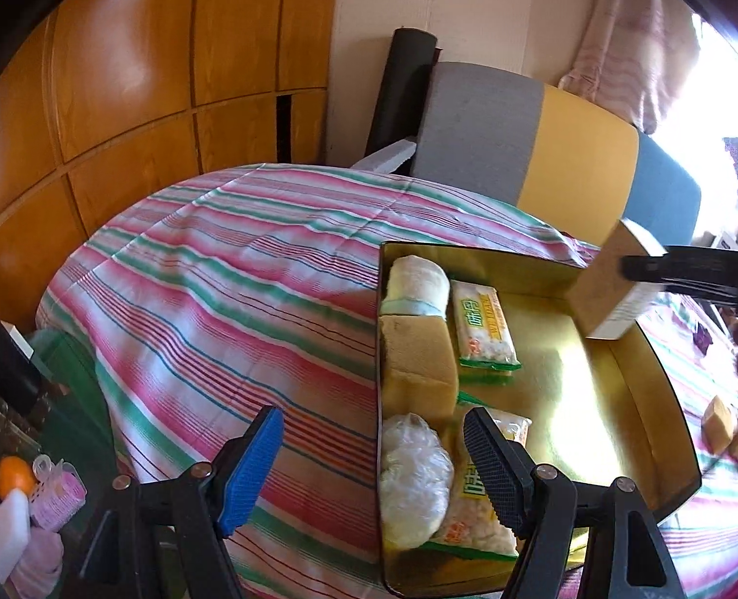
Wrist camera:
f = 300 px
Prompt: Estimate the true distance between point (335, 536) and point (190, 402).
(A) 31.2 cm
(B) 14.5 cm
Response: (B)

Prompt: How far is point (335, 536) from where the picture was taken?
(A) 13.4 cm
(B) 61.1 cm
(C) 6.3 cm
(D) 28.6 cm
Response: (A)

Prompt: Length of the straight line joining point (149, 221) and point (133, 286)?
(A) 20.1 cm
(B) 30.8 cm
Response: (A)

Prompt: Give me the range from the camera to point (369, 116).
(A) 117.1 cm
(B) 244.6 cm
Response: (A)

Prompt: depth of point (133, 286)
(A) 28.6 cm
(B) 16.3 cm
Response: (A)

Prompt: depth from camera for point (149, 221)
(A) 172.7 cm
(B) 20.2 cm
(C) 84.4 cm
(D) 41.3 cm
Response: (D)

